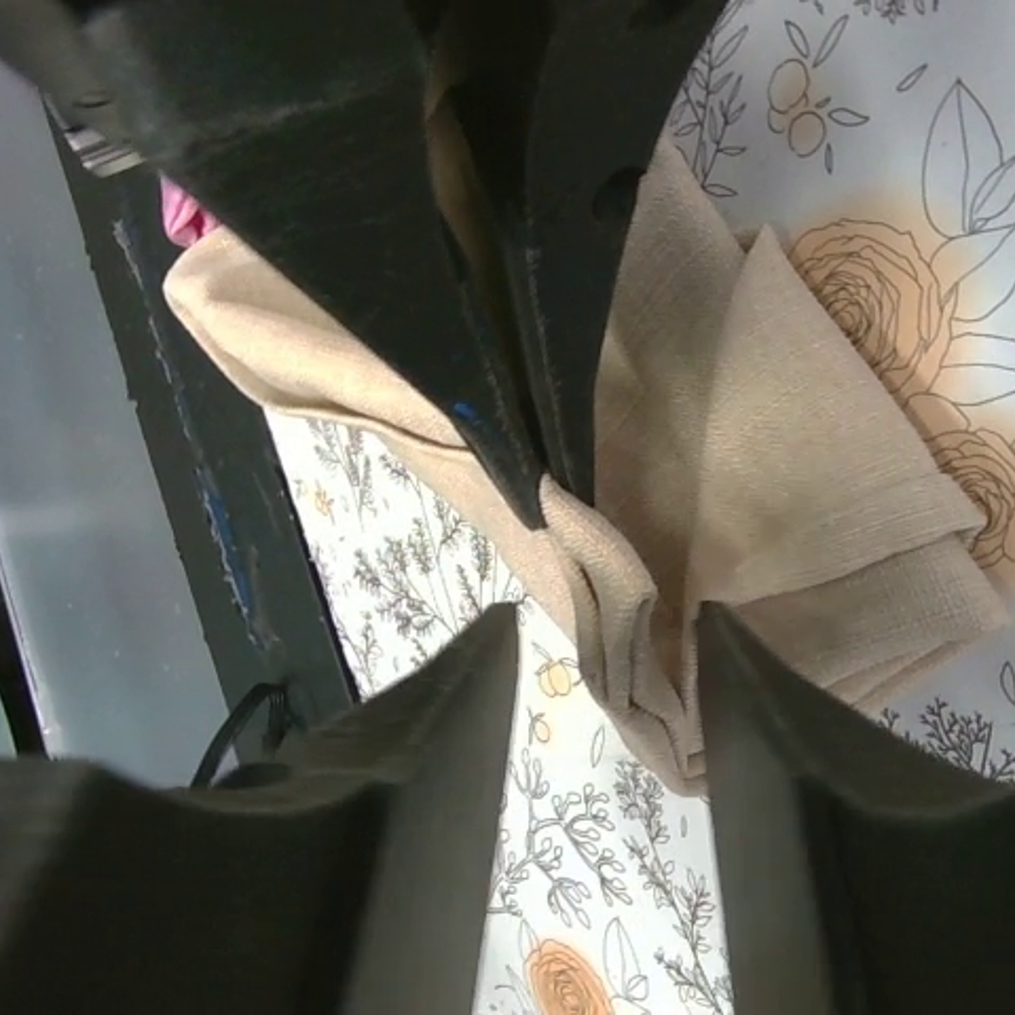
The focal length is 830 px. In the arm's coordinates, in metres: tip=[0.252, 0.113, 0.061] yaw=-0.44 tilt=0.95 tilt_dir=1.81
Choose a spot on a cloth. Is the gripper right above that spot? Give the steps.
Cloth: pixel (766, 485)
Going straight down, the gripper lands at: (606, 623)
Error right in the image: about 0.009 m
Error up in the image: about 0.022 m
Image right, in the arm's axes = (cos(yaw), sin(yaw)) = (cos(-0.44), sin(-0.44)) = (0.905, -0.426)
Image up, in the arm's axes = (-sin(yaw), cos(yaw)) = (0.426, 0.905)
Move = error right * image right + error up * image up = 0.009 * (0.905, -0.426) + 0.022 * (0.426, 0.905) = (0.018, 0.016) m
New position = tip + move = (0.252, 0.113) + (0.018, 0.016) = (0.270, 0.129) m
Distance to move = sqrt(0.018^2 + 0.016^2) = 0.024 m
Lined up (within 0.02 m)? 0.024 >= 0.02, so no
